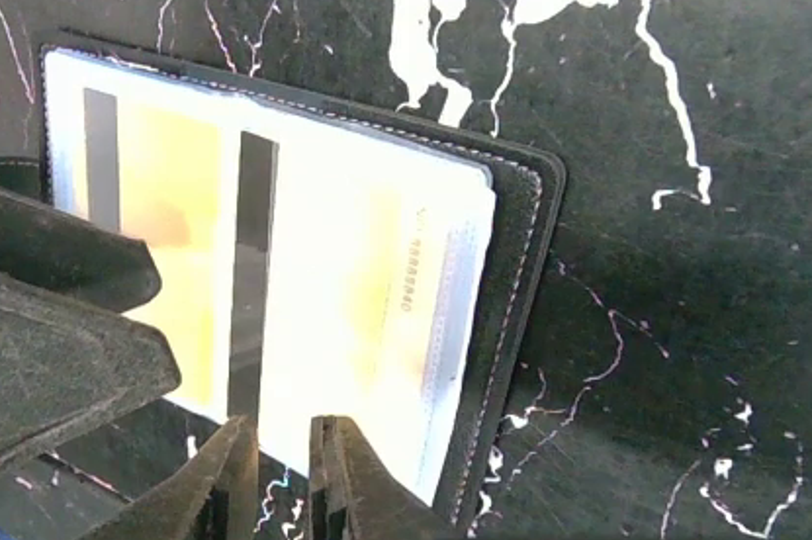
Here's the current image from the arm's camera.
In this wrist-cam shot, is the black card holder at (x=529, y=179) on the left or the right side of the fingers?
right
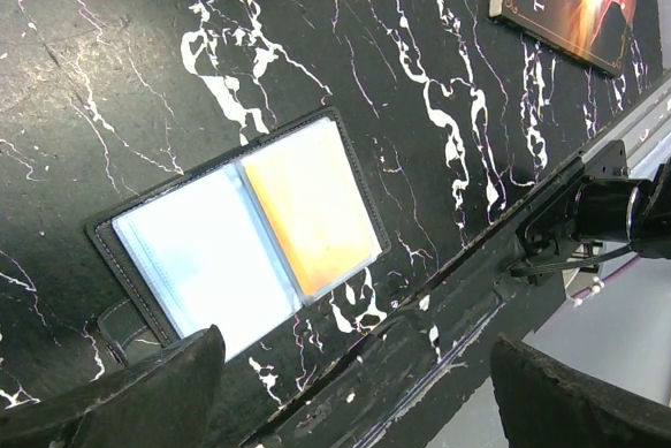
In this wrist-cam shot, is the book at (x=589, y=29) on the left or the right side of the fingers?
right
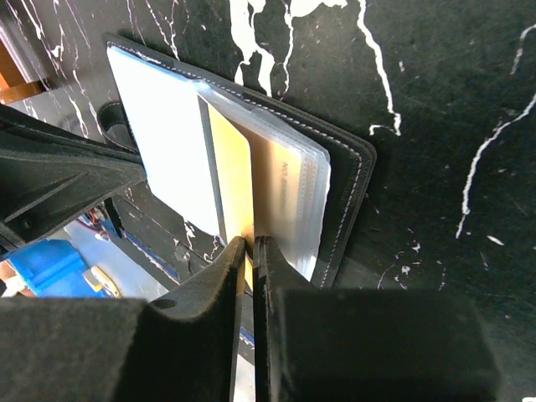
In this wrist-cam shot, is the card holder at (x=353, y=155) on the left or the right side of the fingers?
right
